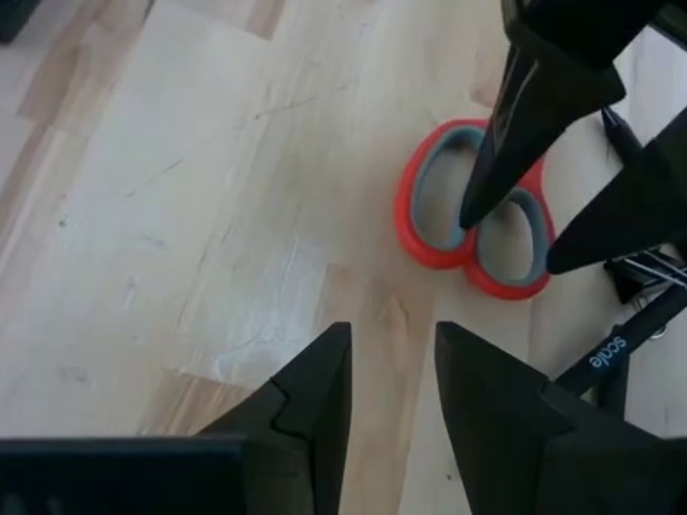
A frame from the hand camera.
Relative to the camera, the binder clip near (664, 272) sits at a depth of 20 centimeters.
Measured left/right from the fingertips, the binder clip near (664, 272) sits 12 centimeters right.
